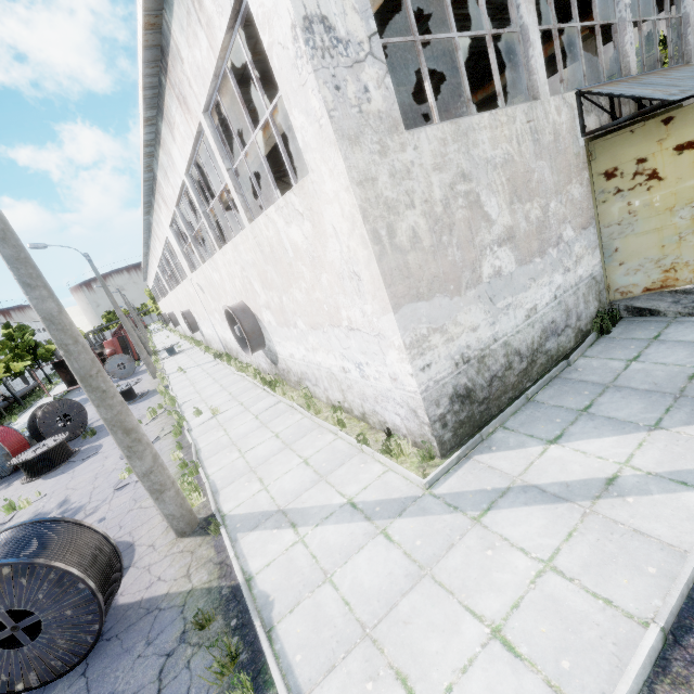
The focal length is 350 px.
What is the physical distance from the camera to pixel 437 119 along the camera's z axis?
5867mm

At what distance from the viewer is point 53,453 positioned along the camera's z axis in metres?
13.7

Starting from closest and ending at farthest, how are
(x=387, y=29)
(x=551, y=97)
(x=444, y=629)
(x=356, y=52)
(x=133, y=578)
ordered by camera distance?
(x=444, y=629) → (x=356, y=52) → (x=133, y=578) → (x=551, y=97) → (x=387, y=29)

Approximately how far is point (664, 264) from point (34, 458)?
69.4 feet

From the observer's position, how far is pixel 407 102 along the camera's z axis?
1997 centimetres

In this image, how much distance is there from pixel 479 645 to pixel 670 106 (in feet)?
46.6

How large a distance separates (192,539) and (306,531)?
255 cm

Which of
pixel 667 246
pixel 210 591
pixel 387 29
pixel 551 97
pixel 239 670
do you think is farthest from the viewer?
pixel 387 29

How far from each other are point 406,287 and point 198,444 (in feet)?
28.7

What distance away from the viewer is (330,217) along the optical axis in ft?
18.9

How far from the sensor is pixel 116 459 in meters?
12.3

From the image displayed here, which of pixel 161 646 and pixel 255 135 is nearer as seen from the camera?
pixel 161 646

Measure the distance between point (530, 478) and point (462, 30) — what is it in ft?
56.2

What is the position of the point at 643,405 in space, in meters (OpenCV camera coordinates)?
(4.99, 0.98, 5.84)

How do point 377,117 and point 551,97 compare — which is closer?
point 377,117

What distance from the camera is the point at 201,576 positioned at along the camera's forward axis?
19.0 feet

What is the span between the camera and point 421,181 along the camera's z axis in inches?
220

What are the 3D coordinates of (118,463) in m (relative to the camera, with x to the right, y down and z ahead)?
(-7.79, 3.98, 11.84)

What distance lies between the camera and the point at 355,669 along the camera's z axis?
377cm

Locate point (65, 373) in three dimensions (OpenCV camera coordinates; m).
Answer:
(-28.86, 2.73, 35.59)

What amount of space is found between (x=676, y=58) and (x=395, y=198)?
2416cm

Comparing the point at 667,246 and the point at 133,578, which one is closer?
the point at 133,578

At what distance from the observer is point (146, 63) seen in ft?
28.7
